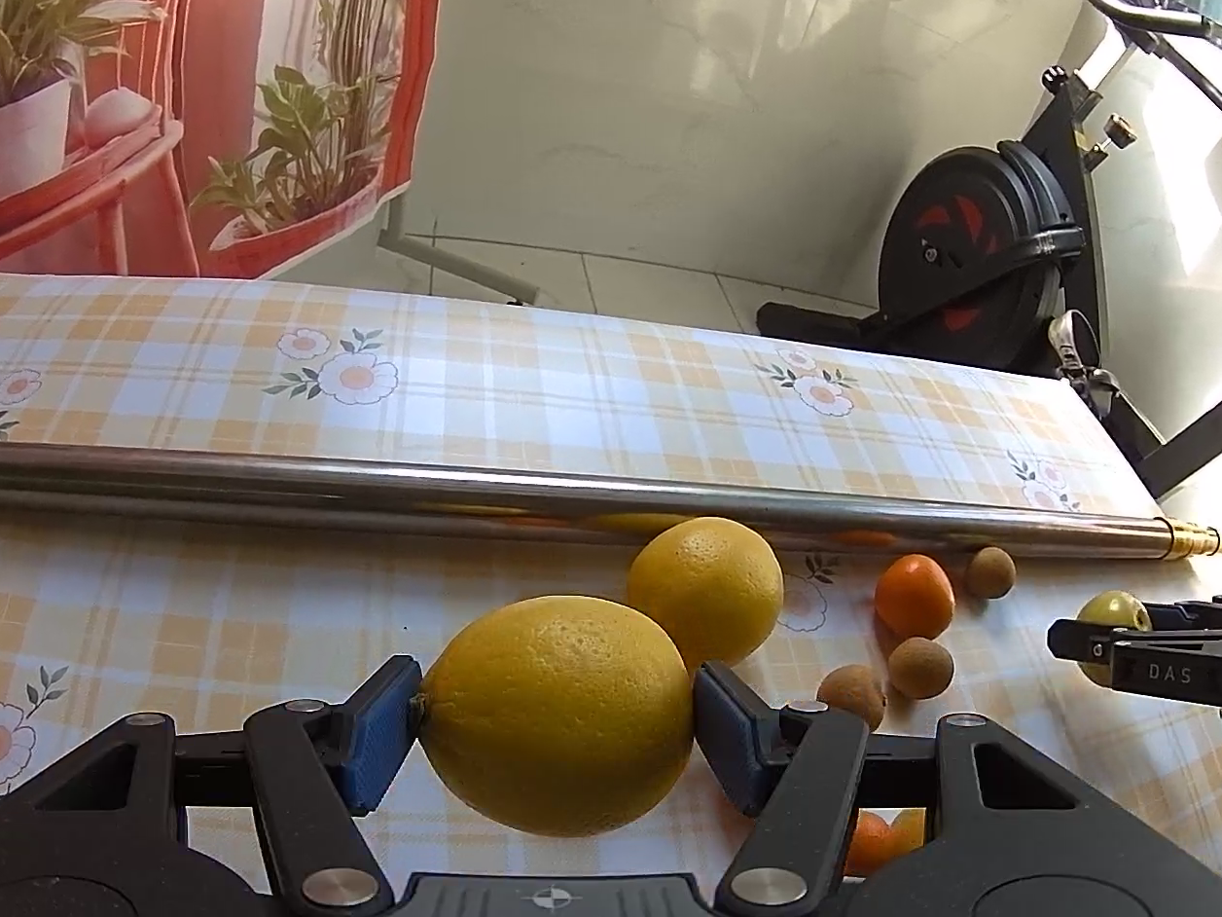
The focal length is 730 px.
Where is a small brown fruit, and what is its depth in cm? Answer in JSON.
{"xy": [920, 666], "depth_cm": 27.1}
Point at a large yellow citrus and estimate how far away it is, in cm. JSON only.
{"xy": [558, 705], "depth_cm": 12.8}
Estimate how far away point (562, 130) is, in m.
1.22
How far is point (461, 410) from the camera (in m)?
0.34
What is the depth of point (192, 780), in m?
0.09
